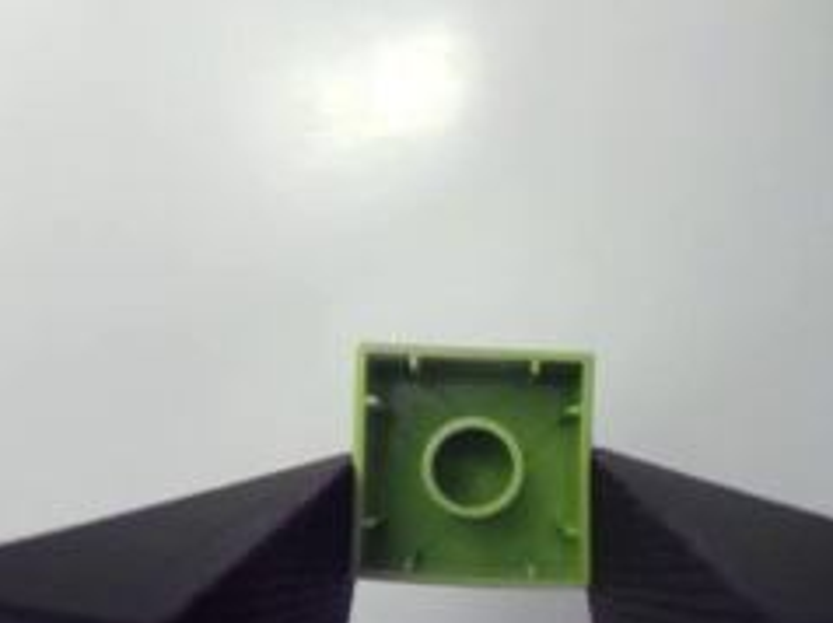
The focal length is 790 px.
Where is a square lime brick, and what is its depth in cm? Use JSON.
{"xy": [474, 418], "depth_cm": 10.6}
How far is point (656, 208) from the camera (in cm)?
19.3
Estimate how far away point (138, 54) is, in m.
0.242
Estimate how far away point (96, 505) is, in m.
0.188
